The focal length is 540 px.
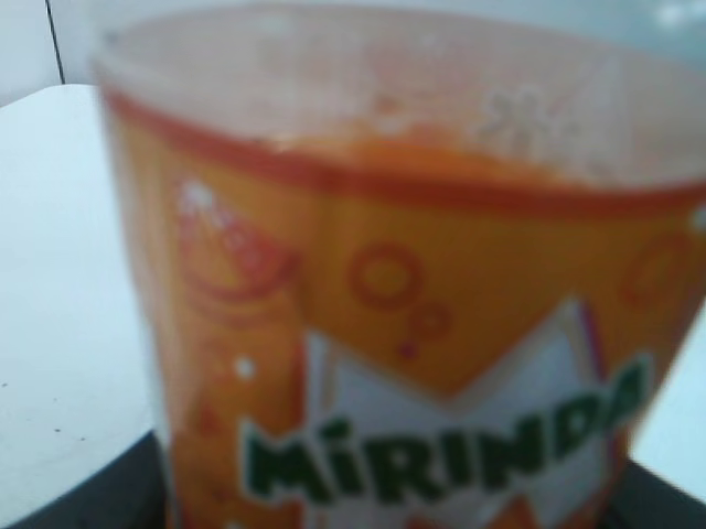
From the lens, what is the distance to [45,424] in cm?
19.2

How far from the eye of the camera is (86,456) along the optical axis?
7.17 inches

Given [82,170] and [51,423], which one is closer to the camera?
[51,423]

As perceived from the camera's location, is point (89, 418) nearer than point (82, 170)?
Yes

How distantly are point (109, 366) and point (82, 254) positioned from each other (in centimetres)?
8.9

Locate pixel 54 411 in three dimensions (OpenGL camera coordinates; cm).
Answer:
(-10.7, -5.9, -19.7)

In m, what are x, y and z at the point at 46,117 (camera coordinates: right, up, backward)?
(-0.236, 0.100, -0.423)

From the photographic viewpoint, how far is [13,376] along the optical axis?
0.210m

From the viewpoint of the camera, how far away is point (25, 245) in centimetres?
28.6

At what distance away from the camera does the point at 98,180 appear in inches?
13.74

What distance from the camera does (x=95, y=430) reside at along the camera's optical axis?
0.191 m

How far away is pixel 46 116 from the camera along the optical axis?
1.393 feet

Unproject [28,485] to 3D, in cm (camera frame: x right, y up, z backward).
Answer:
(-10.2, -7.5, -17.2)

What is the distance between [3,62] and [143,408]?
0.353 m

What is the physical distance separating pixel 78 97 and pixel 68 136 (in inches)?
2.34

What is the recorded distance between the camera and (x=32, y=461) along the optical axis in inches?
7.09

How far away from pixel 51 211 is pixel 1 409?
15.1 centimetres

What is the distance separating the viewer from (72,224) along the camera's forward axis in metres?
0.305

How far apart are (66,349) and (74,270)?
5.8 centimetres

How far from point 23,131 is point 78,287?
21.0 centimetres
